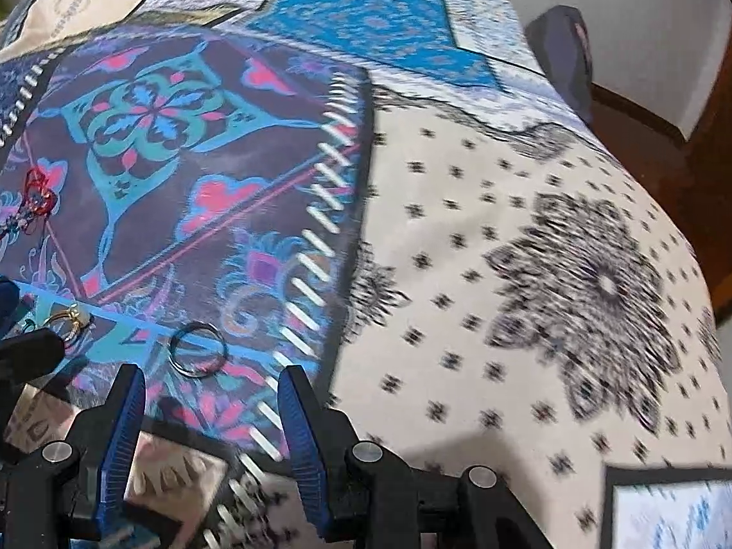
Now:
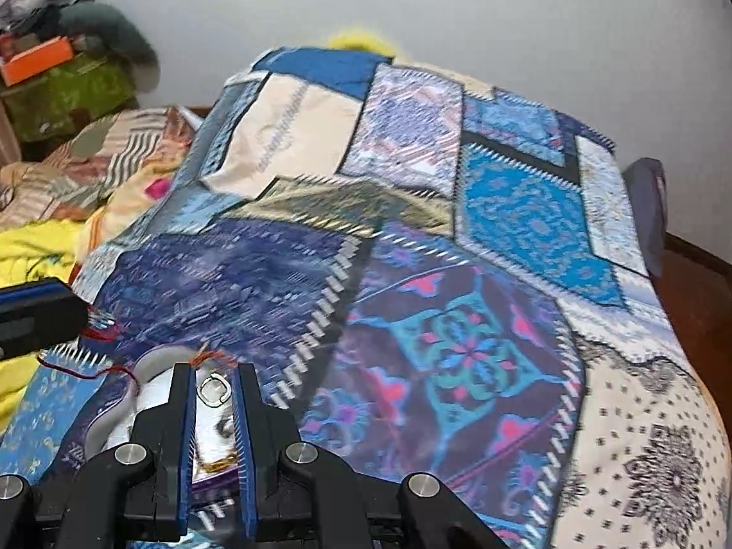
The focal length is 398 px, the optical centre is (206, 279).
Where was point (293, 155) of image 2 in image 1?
[87, 14]
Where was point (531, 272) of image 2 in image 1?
[338, 51]
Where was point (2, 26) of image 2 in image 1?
out of view
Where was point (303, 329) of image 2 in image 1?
out of view
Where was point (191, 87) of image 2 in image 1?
out of view
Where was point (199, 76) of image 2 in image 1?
out of view
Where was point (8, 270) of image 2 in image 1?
out of view
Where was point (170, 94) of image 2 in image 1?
hidden
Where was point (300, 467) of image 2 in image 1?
on the gripper
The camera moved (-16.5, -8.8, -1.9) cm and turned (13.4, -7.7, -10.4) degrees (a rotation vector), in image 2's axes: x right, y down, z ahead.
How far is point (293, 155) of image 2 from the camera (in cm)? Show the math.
In image 1: (87, 14)
Lens distortion: too large to triangulate
Estimated depth ~ 54.6 cm
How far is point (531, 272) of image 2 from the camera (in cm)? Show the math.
In image 1: (338, 51)
Lens distortion: too large to triangulate
Estimated depth ~ 31.1 cm
